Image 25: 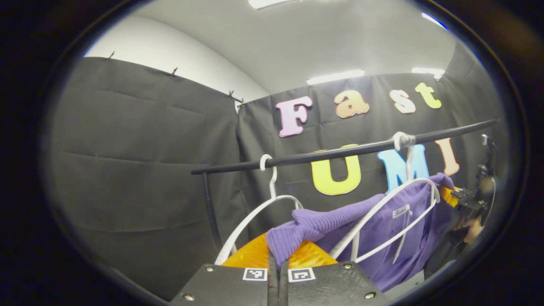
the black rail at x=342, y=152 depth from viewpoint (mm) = 251
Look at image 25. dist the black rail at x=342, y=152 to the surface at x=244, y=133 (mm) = 1065
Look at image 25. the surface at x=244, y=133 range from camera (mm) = 1239
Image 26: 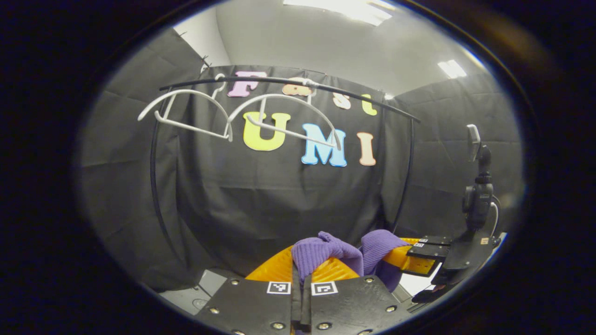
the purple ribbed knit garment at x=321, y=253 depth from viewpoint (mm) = 103
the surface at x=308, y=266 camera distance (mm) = 88
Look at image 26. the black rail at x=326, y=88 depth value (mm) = 372
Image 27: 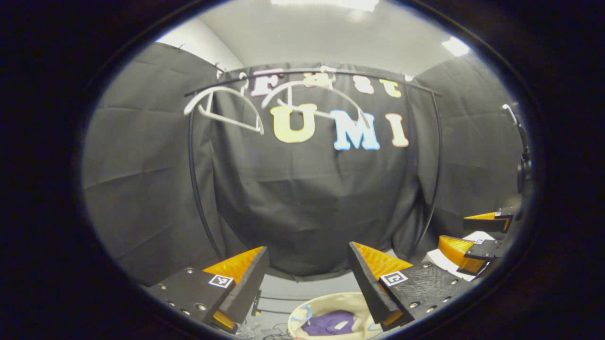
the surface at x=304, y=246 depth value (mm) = 995
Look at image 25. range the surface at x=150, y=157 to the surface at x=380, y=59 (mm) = 3290
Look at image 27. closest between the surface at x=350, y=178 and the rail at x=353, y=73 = rail at x=353, y=73
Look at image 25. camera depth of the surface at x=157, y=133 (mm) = 718
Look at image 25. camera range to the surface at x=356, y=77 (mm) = 994
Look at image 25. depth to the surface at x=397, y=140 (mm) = 198
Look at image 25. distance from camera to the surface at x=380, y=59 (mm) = 1632
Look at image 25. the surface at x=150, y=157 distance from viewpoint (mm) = 652
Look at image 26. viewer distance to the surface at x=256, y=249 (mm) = 875
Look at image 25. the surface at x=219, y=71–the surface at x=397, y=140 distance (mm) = 2117
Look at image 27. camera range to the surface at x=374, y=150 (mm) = 971
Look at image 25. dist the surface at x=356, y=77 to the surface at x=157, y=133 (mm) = 1530
